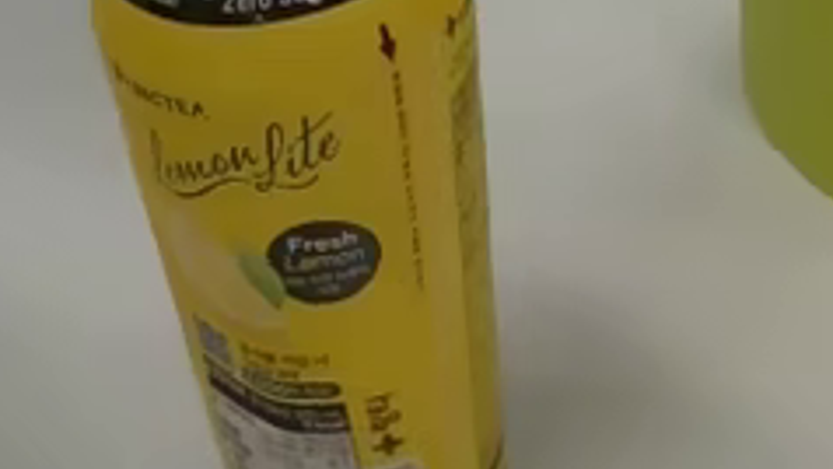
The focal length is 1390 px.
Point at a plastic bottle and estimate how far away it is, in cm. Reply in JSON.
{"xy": [288, 54], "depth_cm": 20.3}
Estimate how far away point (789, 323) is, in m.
0.359
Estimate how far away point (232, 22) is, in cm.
20.2
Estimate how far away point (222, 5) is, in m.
0.202
